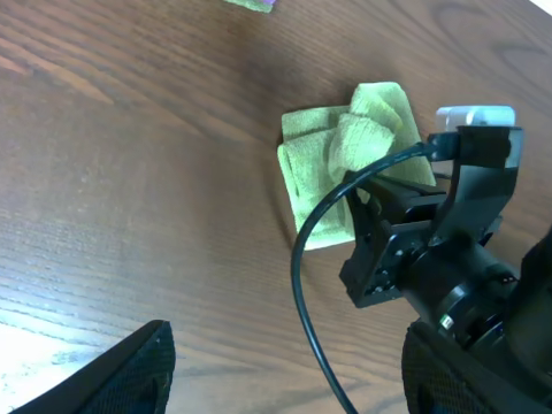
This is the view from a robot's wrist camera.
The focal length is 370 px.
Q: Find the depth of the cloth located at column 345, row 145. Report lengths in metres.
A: 0.300 metres
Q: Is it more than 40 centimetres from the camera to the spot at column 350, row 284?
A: No
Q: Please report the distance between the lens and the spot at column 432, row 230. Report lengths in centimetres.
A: 20.9 centimetres
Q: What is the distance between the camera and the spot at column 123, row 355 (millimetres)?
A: 74 millimetres
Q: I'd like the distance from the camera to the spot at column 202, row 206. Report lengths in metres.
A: 0.316 metres
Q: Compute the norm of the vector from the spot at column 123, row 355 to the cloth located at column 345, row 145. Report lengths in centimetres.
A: 25.4 centimetres
